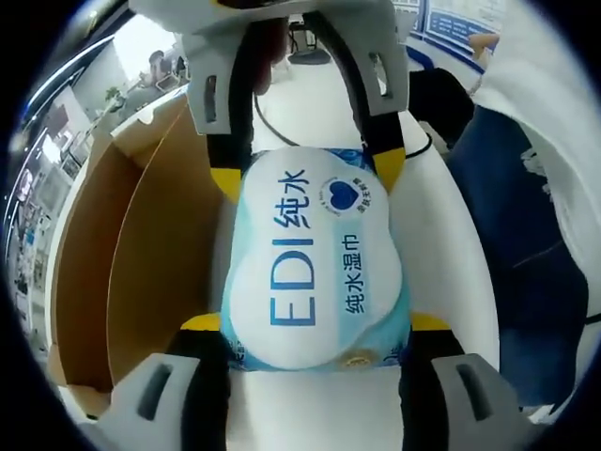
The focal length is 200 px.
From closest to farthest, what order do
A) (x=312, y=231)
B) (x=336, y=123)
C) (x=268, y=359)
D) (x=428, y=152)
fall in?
1. (x=268, y=359)
2. (x=312, y=231)
3. (x=428, y=152)
4. (x=336, y=123)

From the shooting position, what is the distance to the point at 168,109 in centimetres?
12.8

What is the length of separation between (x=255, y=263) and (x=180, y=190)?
0.08 metres

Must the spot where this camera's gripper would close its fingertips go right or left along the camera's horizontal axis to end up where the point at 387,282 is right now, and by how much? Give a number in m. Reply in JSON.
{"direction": "right", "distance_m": 0.035}

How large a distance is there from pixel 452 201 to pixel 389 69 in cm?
14.5

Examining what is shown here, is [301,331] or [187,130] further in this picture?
[187,130]

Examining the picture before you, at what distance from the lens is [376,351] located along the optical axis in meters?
0.07

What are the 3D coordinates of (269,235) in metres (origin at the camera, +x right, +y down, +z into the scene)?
(-0.019, 0.003, 0.090)

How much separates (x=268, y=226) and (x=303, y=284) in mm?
32

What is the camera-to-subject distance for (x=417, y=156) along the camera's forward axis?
0.19m

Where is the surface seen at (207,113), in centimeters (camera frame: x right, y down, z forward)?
(-5.8, -6.4, 8.5)

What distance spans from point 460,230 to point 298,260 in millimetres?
157

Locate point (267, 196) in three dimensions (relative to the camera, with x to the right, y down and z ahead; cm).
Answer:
(-2.3, -1.6, 9.9)

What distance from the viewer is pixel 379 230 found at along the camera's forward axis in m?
0.09

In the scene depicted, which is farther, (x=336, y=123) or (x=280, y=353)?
(x=336, y=123)

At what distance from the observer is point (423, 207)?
0.16 meters

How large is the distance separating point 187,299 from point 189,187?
0.264ft

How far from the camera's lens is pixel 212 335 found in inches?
2.92

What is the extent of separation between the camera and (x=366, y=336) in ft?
0.23

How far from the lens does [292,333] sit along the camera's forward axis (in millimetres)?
71

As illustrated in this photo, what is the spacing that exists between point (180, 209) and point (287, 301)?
0.10m

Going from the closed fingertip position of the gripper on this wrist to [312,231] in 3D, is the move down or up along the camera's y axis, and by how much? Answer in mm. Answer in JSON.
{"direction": "up", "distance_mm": 49}

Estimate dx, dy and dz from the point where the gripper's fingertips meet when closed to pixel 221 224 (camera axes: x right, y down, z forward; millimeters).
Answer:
(-78, -54, 40)

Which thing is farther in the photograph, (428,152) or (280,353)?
(428,152)

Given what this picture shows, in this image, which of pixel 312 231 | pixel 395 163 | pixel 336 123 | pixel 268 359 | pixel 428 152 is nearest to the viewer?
pixel 268 359

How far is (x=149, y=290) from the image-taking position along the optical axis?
7.7 cm

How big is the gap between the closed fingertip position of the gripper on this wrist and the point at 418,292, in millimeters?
82
